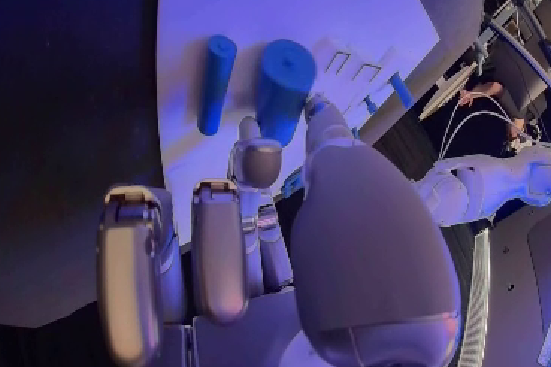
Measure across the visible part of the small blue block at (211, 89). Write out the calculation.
Physical size ≈ 5.4 cm
Edge pixels: (201, 133), (224, 36)
Size in the image = √((224 - 201)² + (133 - 36)²) = 100 px
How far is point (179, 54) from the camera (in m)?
0.08
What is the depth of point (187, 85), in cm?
10.0
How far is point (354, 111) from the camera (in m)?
0.27
